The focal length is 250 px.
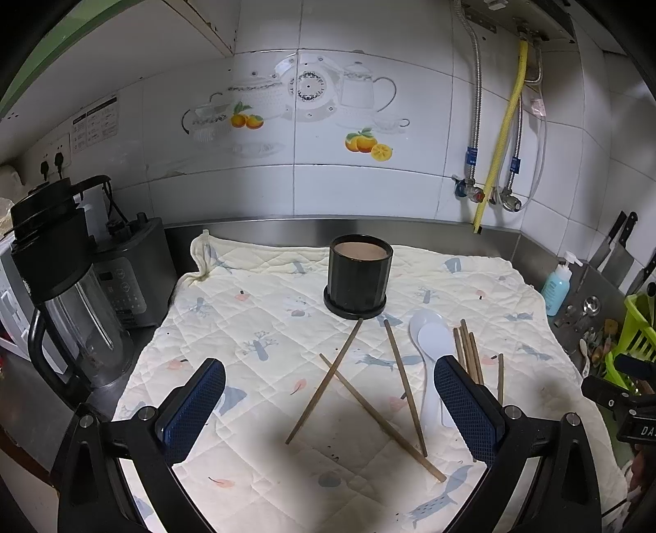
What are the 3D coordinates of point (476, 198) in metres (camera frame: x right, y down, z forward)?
(0.316, -0.184, 0.452)

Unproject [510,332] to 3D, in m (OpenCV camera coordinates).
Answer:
(0.346, 0.091, 0.386)

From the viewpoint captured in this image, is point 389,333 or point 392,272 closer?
point 389,333

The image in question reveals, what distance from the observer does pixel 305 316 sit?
16.33 inches

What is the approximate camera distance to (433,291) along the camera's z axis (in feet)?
1.606

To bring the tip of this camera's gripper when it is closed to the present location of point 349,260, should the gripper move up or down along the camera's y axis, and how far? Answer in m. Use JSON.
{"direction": "up", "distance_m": 0.070}

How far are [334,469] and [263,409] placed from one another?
0.110 meters

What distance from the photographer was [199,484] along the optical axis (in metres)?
0.176

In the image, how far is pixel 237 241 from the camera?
19.55 inches

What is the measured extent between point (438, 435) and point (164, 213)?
639mm

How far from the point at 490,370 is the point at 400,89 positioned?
536mm

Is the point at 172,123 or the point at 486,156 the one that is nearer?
the point at 172,123

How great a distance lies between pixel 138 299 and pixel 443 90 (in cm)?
71.2

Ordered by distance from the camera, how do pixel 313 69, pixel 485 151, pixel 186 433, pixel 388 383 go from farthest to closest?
pixel 485 151 > pixel 313 69 > pixel 388 383 > pixel 186 433

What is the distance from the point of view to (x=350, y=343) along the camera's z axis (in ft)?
1.213

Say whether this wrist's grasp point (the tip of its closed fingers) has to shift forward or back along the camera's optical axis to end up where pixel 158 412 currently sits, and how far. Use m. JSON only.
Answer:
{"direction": "back", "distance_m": 0.067}

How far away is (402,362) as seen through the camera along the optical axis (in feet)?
1.113

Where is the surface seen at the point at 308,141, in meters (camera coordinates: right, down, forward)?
(-0.039, -0.275, 0.431)

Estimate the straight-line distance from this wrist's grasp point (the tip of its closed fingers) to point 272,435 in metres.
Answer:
0.185

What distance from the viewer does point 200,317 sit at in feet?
1.288

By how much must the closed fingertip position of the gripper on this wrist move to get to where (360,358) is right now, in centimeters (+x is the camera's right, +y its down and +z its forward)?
(4.5, 7.0, 21.6)

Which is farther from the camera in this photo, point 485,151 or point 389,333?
point 485,151

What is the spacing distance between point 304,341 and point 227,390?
0.444 ft

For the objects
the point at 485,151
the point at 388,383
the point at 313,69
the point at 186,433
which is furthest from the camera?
the point at 485,151

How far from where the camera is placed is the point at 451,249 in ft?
1.876

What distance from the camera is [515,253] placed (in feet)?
1.964

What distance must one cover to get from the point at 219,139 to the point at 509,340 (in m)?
0.665
